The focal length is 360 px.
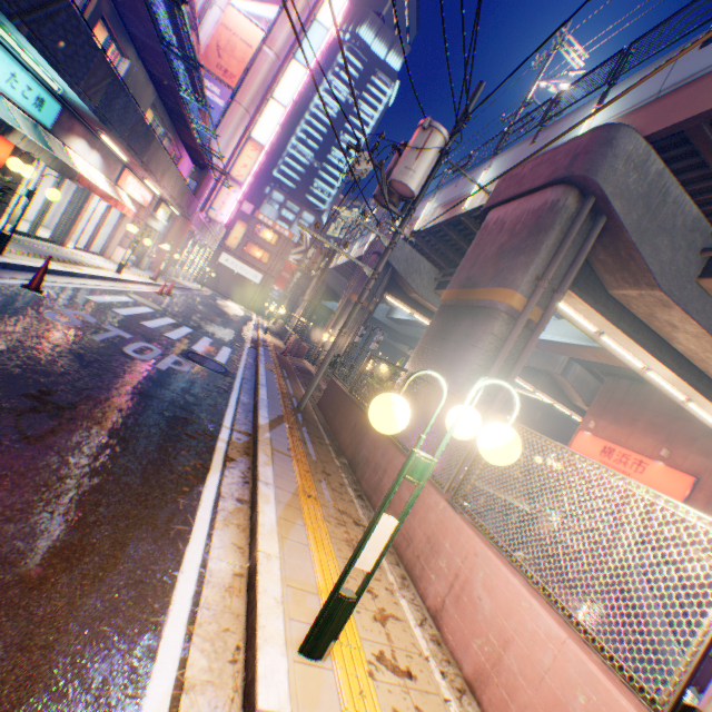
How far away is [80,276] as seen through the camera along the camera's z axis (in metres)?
11.5

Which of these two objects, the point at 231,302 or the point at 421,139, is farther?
the point at 231,302

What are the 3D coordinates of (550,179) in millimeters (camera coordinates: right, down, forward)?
(4746, -4311, 8703)

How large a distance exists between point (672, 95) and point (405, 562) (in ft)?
35.5

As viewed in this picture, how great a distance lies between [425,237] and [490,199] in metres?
9.26

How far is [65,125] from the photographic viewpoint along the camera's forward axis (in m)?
10.3

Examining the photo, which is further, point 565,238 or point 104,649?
point 565,238

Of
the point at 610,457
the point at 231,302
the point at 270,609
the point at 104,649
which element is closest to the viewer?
the point at 104,649

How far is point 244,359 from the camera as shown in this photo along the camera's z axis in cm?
1329

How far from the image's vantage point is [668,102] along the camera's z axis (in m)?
7.71

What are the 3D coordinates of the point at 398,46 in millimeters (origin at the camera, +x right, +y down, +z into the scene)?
(9399, -67993, 78125)

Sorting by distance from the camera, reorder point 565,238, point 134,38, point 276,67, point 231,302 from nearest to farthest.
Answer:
point 565,238 < point 134,38 < point 276,67 < point 231,302

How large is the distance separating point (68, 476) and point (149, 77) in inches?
630

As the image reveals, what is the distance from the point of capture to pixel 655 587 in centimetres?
1494

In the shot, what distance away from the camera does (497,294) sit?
8.47m

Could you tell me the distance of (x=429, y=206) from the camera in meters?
19.2

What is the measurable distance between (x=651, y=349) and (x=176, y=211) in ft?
76.6

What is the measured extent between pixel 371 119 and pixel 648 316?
86.1 metres

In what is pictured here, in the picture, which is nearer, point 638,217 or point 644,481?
point 638,217

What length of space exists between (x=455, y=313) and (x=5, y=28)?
36.2 ft

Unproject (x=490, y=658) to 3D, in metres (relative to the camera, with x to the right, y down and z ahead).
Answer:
(1.14, 2.57, 3.03)

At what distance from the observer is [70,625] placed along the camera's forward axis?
2160 millimetres

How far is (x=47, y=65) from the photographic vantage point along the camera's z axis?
24.7 ft
